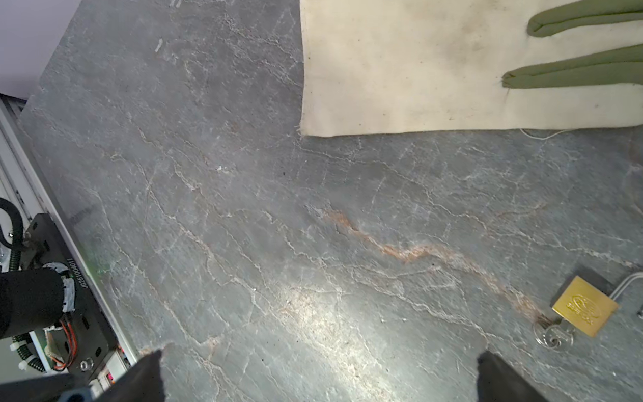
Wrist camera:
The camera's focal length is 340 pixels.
Judging by eye, the cream glove @ 458,43 is 24.1 centimetres from the camera.
The estimated distance from the brass padlock @ 584,306 to the bench @ 301,255 is 19.3 centimetres.
Between the bench @ 301,255 and the brass padlock @ 584,306, the lens is nearest to the brass padlock.
Relative to the camera, the point at 641,167 sits at a depth of 20.6 centimetres.
The camera is separated from the point at 288,126 by 30.2 centimetres.
The point at 18,385 appears at a camera distance of 10.5 centimetres.
Seen from the camera, the point at 129,203 lies at a depth of 37.9 centimetres.
